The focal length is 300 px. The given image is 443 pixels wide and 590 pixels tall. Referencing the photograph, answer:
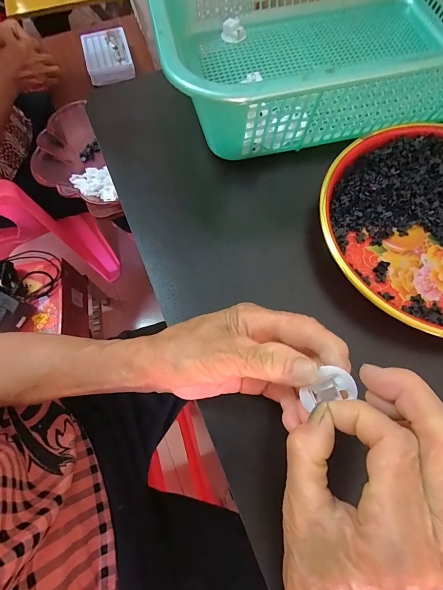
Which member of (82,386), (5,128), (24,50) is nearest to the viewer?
(82,386)

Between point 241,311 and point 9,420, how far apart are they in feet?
0.963

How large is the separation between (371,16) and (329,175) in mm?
319

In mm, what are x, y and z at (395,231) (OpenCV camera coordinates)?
(164, -59, 286)

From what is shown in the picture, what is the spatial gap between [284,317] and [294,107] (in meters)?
0.187

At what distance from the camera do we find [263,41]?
1.373 feet

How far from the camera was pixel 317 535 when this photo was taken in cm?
14.1

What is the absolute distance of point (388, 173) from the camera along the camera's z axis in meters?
0.284

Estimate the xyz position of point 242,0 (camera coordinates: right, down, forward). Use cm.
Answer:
(2.7, -37.0, 38.4)

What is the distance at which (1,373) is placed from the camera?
10.41 inches

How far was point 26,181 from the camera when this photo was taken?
2.531ft

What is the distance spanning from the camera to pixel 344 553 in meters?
0.128

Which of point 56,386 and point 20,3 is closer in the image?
point 56,386

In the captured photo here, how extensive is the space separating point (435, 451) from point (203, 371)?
12.2 centimetres

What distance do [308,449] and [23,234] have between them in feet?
3.163

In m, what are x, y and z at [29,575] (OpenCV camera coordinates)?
(-0.151, 0.221, 0.238)

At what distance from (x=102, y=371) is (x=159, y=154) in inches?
10.93

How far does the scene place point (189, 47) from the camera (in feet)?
1.358

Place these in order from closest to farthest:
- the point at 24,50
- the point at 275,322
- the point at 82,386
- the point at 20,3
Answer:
the point at 275,322, the point at 82,386, the point at 24,50, the point at 20,3

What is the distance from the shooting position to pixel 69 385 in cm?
25.7

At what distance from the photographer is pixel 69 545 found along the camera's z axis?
27.5cm

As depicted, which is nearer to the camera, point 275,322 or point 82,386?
point 275,322

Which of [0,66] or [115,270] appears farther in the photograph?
[115,270]
